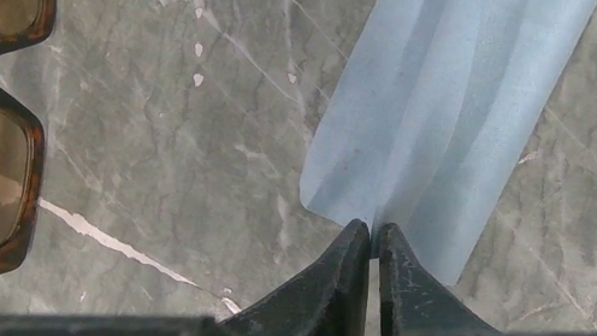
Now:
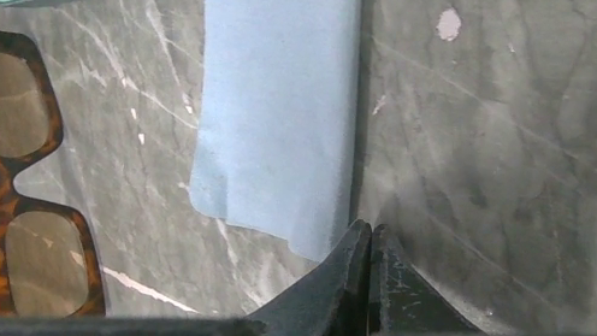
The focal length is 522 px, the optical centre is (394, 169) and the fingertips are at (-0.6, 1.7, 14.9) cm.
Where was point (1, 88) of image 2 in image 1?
out of view
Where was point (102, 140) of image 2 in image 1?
[125, 58]
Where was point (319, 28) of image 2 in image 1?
[520, 81]
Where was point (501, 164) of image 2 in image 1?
out of view
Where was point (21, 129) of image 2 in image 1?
[13, 0]
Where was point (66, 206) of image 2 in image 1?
[31, 114]
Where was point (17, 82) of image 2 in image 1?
out of view
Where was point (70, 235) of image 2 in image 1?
[23, 150]
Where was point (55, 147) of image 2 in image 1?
[43, 38]
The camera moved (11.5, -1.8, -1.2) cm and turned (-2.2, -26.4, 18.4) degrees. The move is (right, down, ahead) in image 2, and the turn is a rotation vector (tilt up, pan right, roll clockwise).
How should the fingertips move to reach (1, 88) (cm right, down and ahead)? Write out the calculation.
Match in image 1: out of view, so can't triangulate
Depth by eye ≈ 23.0 cm
Right of the camera ≈ -17.6 cm
Down from the camera ≈ -3.6 cm
Offset = (right, down, depth) − fingertips = (-17.6, -3.6, 23.0) − (-0.6, 1.7, 14.9) = (-17.0, -5.3, 8.1) cm
Would closing now pinch that exact spot? no
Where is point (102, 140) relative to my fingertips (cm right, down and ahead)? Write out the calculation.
Match in image 1: (125, 58)
Lens distortion: small
Without the rotation = (125, 58) rotated by (2.2, 26.4, -18.4) degrees = (361, 96)
Disparity in x = 361 − 102 = 259 px
Pixels from centre = 361 − 394 = -33 px
Depth = (focal length × move right − pixels from centre × move ahead) / disparity = (522 × 11.5 − (-33) × (-1.2)) / 259 = (6003 − 39.6) / 259 = 5963.4 / 259 = 23.0 cm
Right of the camera = (x − centre x) × depth / focal length = (102 − 394) × 23.0 / 522 = -12.9 cm
Down from the camera = (y − centre y) × depth / focal length = (140 − 169) × 23.0 / 522 = -1.3 cm
Offset = (right, down, depth) − fingertips = (-12.9, -1.3, 23.0) − (-0.6, 1.7, 14.9) = (-12.3, -3.0, 8.1) cm
Would closing now pinch that exact spot? no
